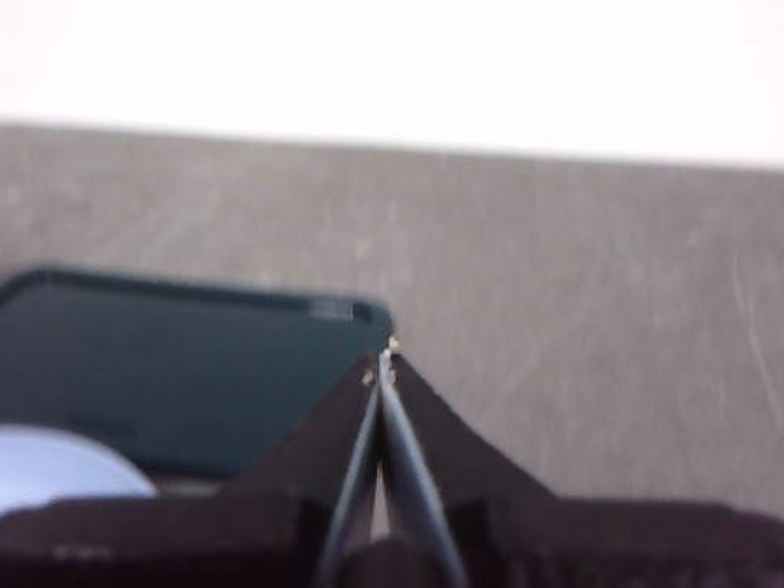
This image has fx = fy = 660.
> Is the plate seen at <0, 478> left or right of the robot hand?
Left
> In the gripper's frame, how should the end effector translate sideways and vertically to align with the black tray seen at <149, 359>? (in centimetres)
13.3 centimeters left, then 12.9 centimeters down
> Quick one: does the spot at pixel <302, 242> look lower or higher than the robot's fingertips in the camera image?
Higher
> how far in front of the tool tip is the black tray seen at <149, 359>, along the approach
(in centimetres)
22.6 centimeters
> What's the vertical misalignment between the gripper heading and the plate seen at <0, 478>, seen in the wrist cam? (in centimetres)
11.7 centimeters down
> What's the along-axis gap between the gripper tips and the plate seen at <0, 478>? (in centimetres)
11.5 centimeters
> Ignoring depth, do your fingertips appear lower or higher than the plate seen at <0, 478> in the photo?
Higher
